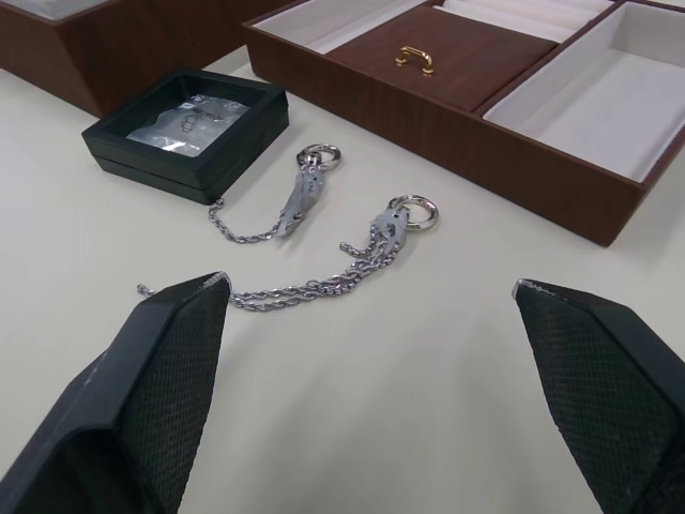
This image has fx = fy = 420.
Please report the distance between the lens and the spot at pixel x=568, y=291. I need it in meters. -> 0.086
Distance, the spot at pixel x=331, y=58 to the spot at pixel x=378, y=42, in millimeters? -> 29
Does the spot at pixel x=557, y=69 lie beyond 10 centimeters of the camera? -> Yep
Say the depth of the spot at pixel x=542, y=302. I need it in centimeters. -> 8.9
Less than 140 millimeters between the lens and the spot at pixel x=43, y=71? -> Nope
